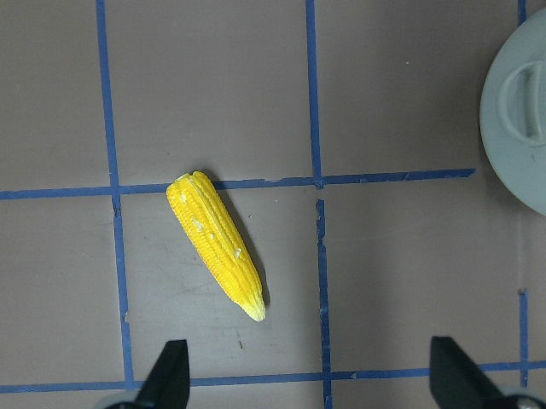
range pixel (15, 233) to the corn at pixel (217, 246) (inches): 9.9
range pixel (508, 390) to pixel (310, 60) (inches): 18.1
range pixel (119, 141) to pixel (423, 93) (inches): 14.1
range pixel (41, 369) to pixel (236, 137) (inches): 14.5
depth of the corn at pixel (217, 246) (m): 0.424
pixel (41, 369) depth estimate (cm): 48.0
